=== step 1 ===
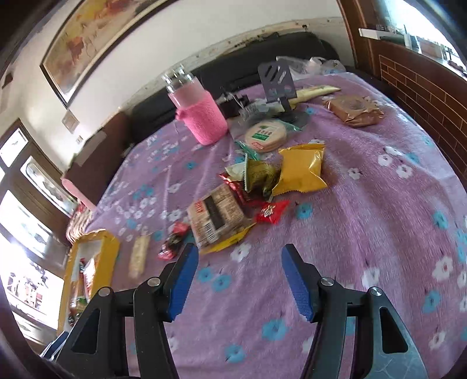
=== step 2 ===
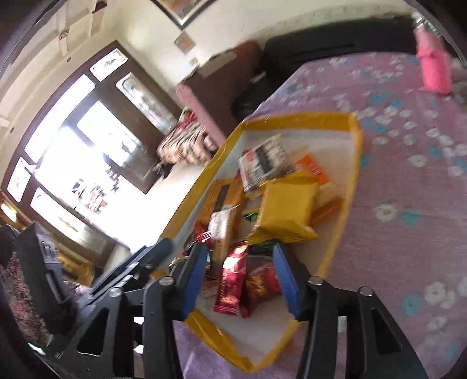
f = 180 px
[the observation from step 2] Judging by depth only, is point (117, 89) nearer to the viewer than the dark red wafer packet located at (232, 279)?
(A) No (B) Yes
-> A
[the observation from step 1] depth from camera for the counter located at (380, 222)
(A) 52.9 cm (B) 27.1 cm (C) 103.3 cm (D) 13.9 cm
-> D
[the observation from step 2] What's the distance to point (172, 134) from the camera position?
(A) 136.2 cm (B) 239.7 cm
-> B
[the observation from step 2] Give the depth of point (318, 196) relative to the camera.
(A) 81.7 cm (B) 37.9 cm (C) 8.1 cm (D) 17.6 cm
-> D
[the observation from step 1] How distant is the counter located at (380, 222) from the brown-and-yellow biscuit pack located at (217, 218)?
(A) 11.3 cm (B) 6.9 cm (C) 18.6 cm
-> C
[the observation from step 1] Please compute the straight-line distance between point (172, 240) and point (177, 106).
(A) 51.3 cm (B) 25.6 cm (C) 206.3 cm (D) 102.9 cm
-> B
